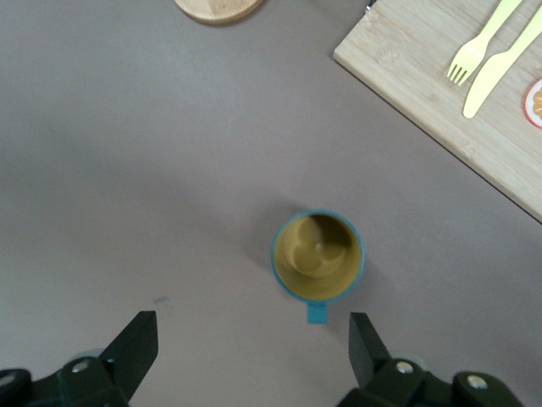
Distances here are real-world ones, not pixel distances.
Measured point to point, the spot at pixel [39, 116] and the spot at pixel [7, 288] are 23 cm apart.
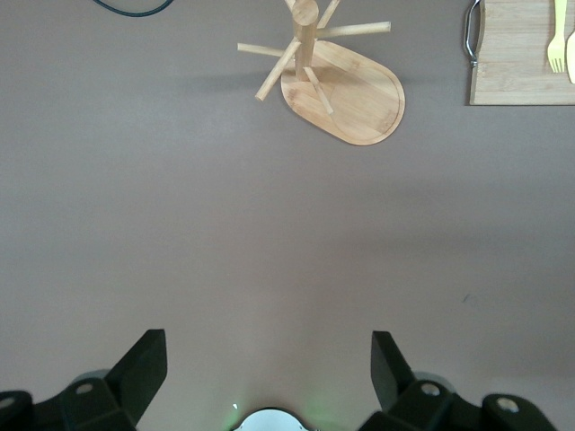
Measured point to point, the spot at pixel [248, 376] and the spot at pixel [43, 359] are 43 cm apart.
